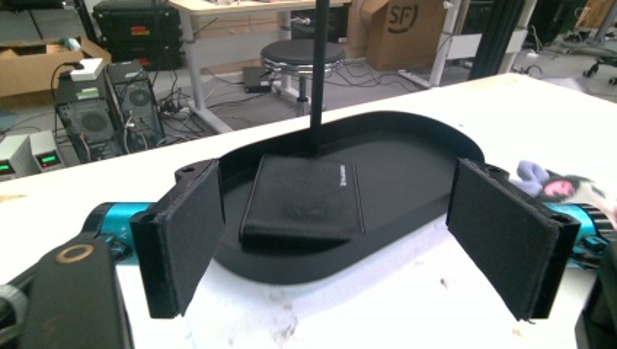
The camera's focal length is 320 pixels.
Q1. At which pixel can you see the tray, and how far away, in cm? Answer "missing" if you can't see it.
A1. (415, 167), 34.9 cm

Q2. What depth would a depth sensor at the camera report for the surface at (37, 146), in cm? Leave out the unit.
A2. 122.4

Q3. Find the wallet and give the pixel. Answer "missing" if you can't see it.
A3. (306, 197)

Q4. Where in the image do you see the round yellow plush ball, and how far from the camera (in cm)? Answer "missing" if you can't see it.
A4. missing

